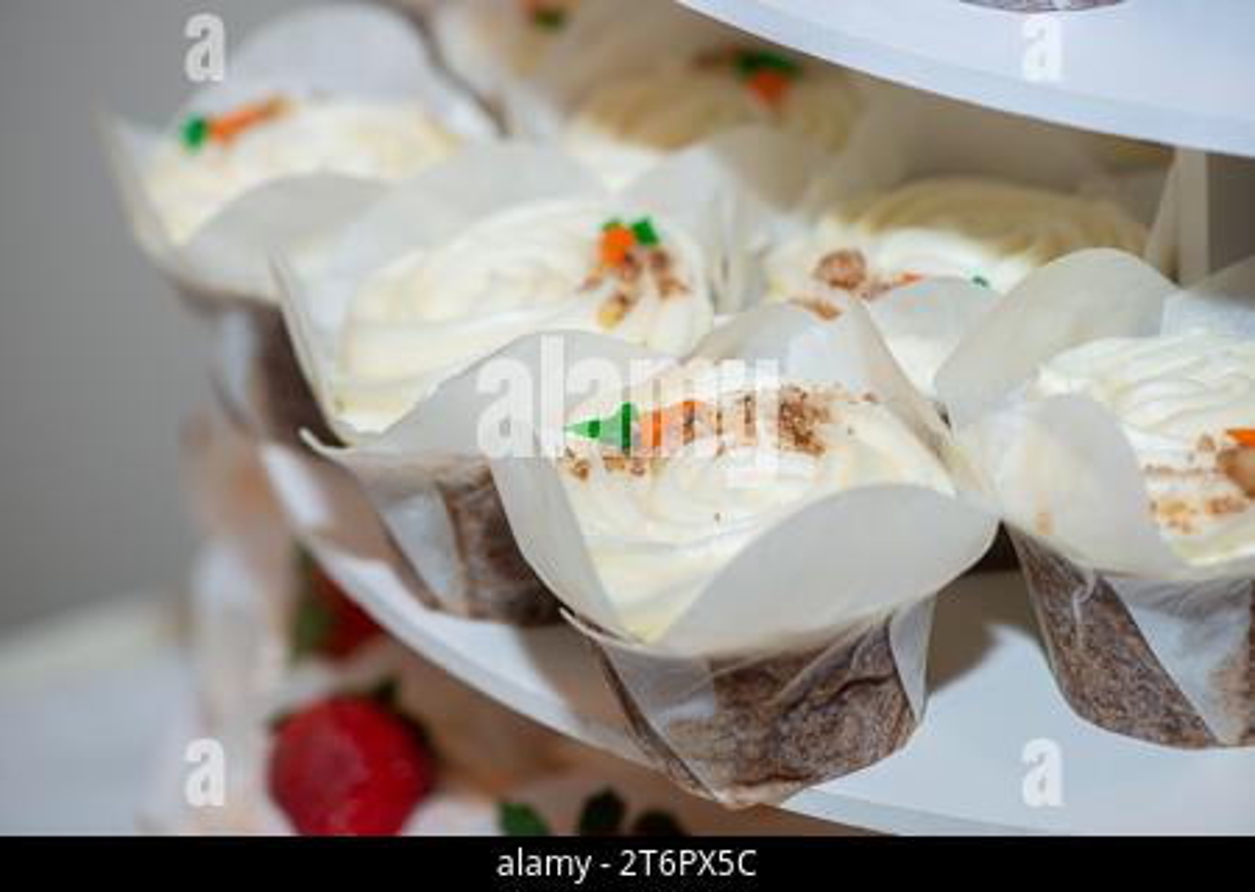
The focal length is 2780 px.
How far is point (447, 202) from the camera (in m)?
0.572
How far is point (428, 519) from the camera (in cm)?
52.3
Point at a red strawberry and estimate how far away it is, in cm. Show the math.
Location: (350, 767)
Opposite edges: (271, 765), (430, 773)
Size in the image = √((430 - 271)² + (773 - 765)²) = 159 px
True size ≈ 3.3 cm
Depth = focal length × true size / size in the image = 2780 × 3.3 / 159 = 57.7 cm
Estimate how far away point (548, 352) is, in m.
0.494
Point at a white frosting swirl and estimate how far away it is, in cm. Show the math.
Location: (726, 480)
Opposite edges: (584, 536), (891, 413)
Size in the image = √((891 - 584)² + (536 - 413)²) = 331 px
True size ≈ 5.5 cm
Depth = focal length × true size / size in the image = 2780 × 5.5 / 331 = 46.2 cm
